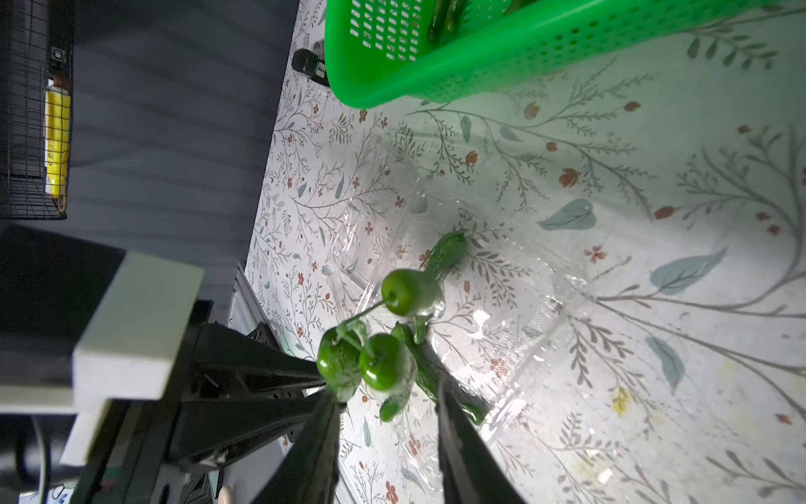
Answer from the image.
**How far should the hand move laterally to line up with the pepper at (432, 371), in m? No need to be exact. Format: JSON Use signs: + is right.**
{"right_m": 0.04}

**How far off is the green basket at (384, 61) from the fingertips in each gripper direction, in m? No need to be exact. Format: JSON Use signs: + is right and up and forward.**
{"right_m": -0.01, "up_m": 0.11, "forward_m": 0.23}

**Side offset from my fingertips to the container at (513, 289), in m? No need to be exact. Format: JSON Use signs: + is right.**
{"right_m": 0.09}

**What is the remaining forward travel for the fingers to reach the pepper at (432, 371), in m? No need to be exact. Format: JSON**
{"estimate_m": 0.12}

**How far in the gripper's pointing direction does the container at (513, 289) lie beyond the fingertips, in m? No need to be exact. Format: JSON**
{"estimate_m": 0.11}

